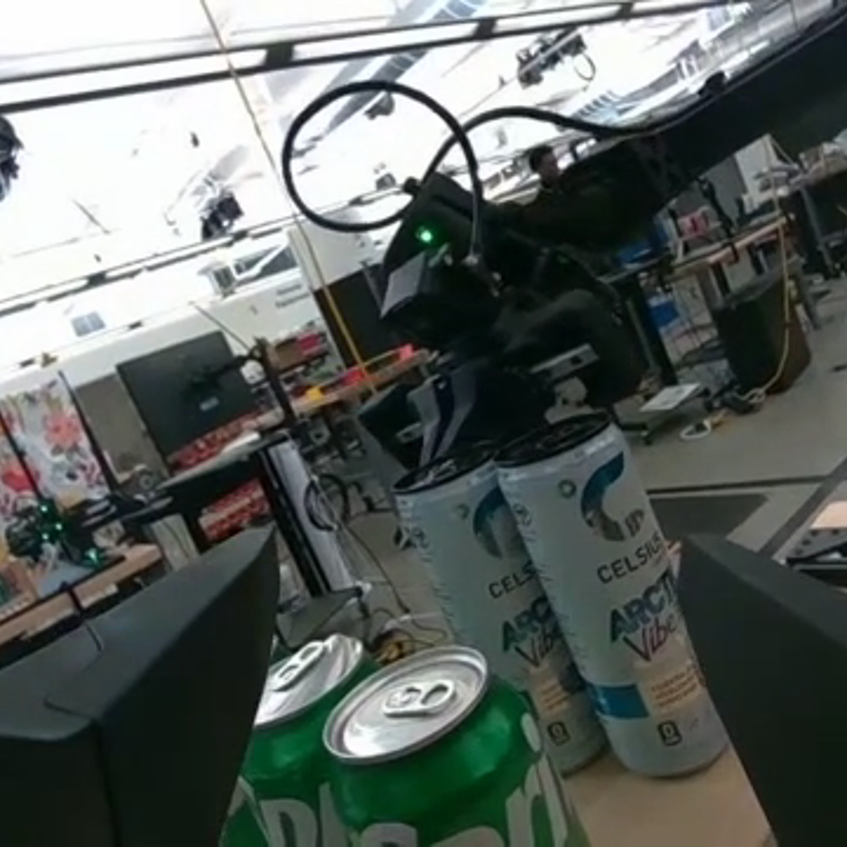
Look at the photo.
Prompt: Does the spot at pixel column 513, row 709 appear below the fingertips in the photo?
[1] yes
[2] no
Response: [1]

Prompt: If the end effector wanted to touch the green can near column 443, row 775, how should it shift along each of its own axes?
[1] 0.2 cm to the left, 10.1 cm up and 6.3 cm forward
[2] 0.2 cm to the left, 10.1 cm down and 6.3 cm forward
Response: [2]

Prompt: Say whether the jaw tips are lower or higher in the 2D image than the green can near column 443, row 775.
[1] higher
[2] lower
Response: [1]

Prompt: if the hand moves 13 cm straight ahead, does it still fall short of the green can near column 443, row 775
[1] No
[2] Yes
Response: [1]

